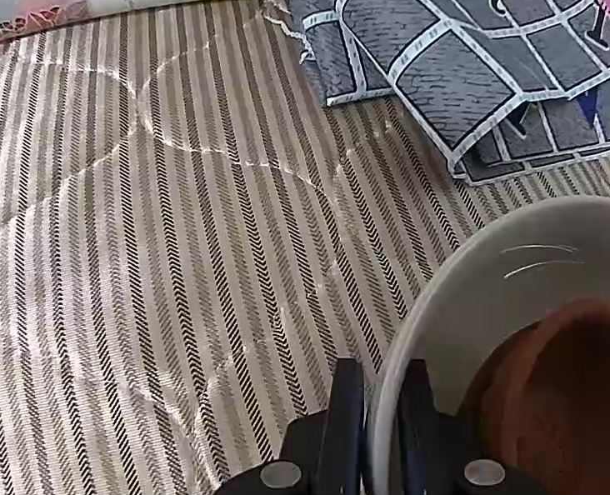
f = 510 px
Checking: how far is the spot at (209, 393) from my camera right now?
16.9 centimeters
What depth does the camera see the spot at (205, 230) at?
19.8 centimeters
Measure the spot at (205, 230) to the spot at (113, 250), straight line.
3.7 centimeters
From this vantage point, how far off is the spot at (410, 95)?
19.1 centimeters
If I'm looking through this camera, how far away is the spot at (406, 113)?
24.1 centimeters
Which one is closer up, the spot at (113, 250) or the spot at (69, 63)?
the spot at (113, 250)
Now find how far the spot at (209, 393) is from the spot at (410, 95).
13.4 centimeters
